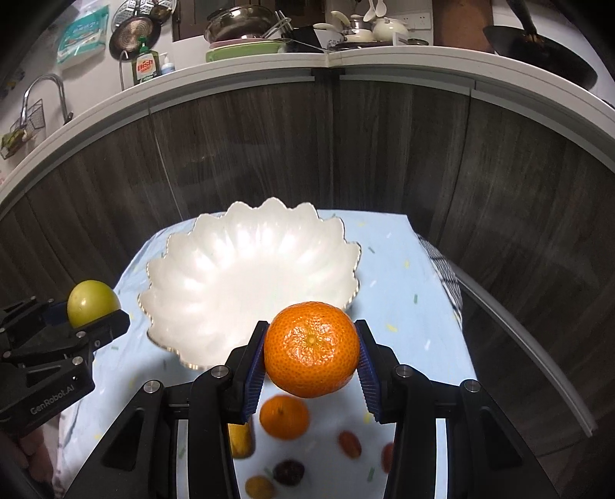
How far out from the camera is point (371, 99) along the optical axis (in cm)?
40.5

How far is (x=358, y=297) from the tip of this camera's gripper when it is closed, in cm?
18.9

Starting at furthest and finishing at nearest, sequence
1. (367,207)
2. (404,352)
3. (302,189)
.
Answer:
(302,189) → (367,207) → (404,352)

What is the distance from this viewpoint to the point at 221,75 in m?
0.350

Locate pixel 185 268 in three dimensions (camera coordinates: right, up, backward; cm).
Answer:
(-19.0, -0.8, -32.5)

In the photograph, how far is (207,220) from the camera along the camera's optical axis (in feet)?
1.172

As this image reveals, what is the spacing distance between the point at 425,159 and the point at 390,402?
0.427 meters

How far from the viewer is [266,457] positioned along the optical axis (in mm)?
166

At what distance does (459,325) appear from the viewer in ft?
0.841

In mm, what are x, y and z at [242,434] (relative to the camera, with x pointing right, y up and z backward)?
(-62, -156, -167)

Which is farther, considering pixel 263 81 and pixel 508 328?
pixel 263 81

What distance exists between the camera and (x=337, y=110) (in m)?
0.517

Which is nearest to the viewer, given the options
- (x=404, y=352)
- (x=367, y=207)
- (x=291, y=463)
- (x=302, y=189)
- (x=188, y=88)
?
(x=291, y=463)

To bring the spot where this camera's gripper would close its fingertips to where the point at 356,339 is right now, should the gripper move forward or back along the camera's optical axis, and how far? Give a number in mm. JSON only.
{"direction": "back", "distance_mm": 36}

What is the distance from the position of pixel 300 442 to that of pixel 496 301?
39.0 cm

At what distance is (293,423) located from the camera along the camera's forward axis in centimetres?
17.1

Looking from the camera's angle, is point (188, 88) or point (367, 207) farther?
point (367, 207)

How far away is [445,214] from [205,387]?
44.2cm

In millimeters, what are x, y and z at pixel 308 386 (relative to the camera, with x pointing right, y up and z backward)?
(-1, -47, -82)

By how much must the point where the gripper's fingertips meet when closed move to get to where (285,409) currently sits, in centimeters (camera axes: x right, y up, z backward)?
(-2.3, -9.1, -4.8)

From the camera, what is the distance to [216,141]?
45.4 centimetres

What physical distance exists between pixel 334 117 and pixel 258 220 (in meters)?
0.389

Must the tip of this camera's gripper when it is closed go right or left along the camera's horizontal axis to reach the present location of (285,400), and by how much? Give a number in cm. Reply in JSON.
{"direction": "left", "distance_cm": 2.3}

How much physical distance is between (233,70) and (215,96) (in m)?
0.069

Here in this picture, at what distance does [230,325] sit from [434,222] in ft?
1.308

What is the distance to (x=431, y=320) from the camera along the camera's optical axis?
264 millimetres

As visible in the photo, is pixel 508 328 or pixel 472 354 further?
pixel 472 354
